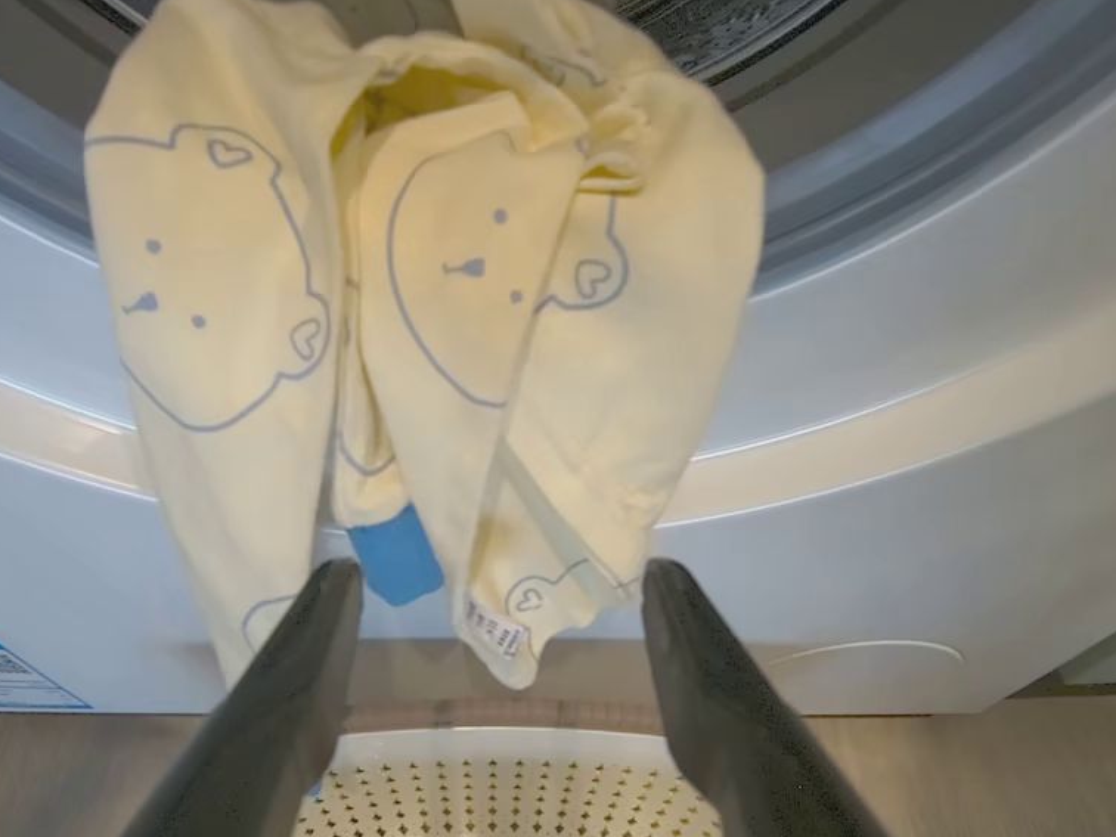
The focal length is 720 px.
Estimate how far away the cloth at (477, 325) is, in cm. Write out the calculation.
Actual size ≈ 14.5 cm
Endpoints: (115, 325), (735, 325)
Size in pixels = 735 - 115 = 620 px
Distance = focal length × actual size / size in pixels = 720 × 14.5 / 620 = 16.8 cm
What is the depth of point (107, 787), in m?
0.437
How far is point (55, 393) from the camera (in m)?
0.215
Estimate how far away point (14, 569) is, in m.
0.274
